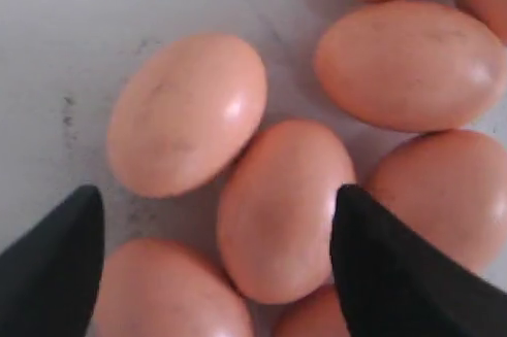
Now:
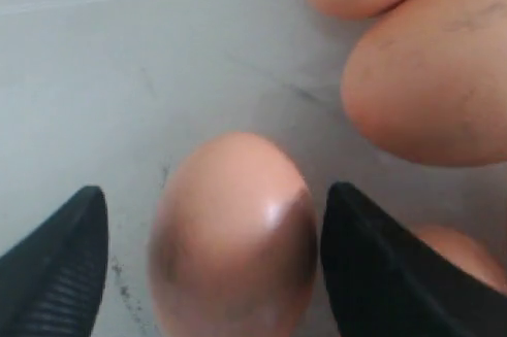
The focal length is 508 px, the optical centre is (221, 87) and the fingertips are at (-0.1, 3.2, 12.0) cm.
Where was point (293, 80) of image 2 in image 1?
[272, 20]
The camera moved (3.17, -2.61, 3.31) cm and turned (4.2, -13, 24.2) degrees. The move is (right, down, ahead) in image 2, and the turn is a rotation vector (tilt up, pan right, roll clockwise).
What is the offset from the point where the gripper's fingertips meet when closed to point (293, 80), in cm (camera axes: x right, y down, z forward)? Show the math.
Same point in image 1: (272, 20)
Lens distortion: small
With the camera's turn undone = (272, 20) rotated by (-4.2, 13, -24.2) degrees = (363, 14)
Disparity in x = 363 - 293 = 70 px
Pixels from centre = 363 - 221 = 142 px
Depth = (focal length * move right - pixels from centre * move ahead) / disparity = (508 * 3.17 - 142 * 3.31) / 70 = (1610.36 - 470.02) / 70 = 1140.34 / 70 = 16.3 cm
Right of the camera = (x - centre x) * depth / focal length = (293 - 221) * 16.3 / 508 = 2.3 cm
Down from the camera = (y - centre y) * depth / focal length = (80 - 87) * 16.3 / 508 = -0.2 cm
From the fingertips = (right, down, depth) - fingertips = (2.3, -0.2, 16.3) - (-0.1, 3.2, 12.0) = (2.4, -3.4, 4.3) cm
Between the fingers? no
